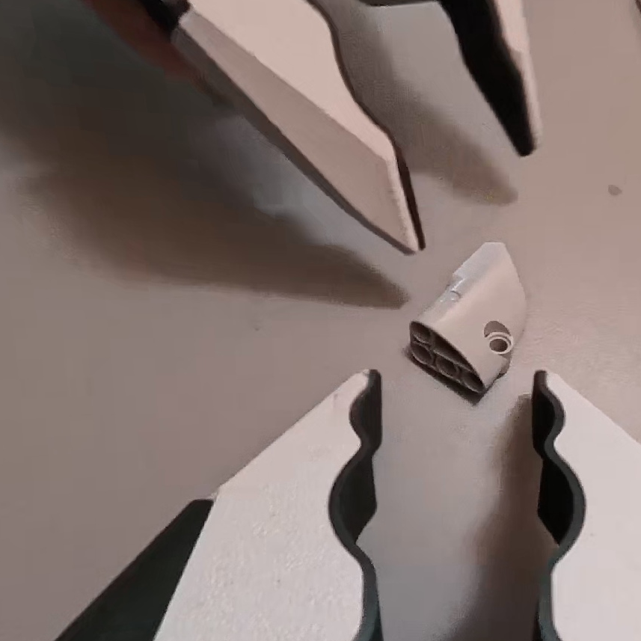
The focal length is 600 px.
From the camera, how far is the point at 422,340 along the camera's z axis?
0.506ft

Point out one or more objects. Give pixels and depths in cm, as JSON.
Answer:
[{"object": "panel", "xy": [466, 326], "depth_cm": 14.7}]

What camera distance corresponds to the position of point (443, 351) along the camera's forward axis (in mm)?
150

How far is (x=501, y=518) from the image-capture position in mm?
140

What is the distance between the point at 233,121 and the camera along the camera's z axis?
205mm

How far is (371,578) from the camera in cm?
7.5

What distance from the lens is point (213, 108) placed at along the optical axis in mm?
208

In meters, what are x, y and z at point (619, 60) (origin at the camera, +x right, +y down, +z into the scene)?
(0.095, -0.079, 0.190)

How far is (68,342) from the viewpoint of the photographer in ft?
0.604

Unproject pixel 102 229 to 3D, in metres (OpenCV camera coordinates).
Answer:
(-0.058, -0.021, 0.197)

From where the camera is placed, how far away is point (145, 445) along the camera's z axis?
0.549 ft
